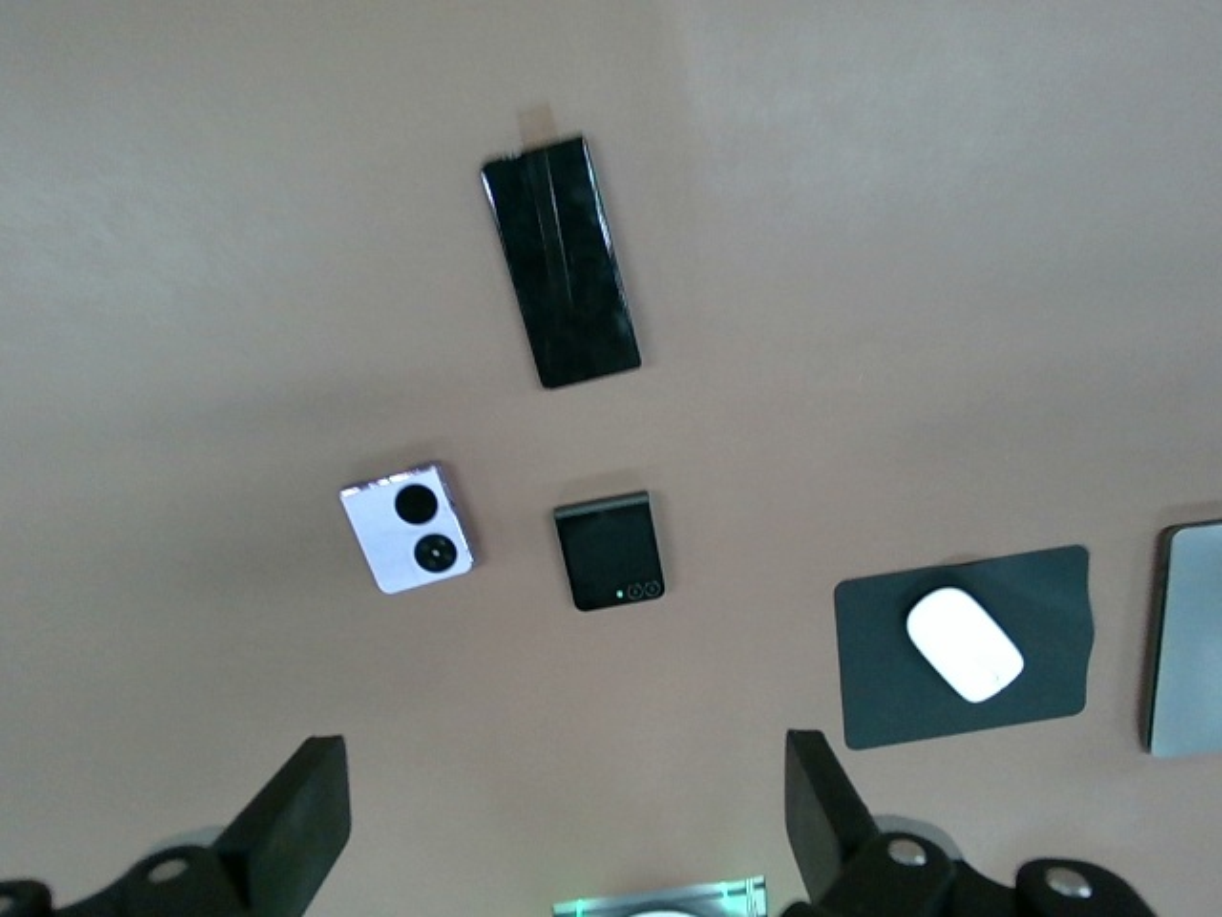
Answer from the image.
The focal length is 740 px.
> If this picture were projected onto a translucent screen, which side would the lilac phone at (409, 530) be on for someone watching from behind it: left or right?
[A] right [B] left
[A] right
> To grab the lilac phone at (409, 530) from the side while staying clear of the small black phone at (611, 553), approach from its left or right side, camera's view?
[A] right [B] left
[B] left
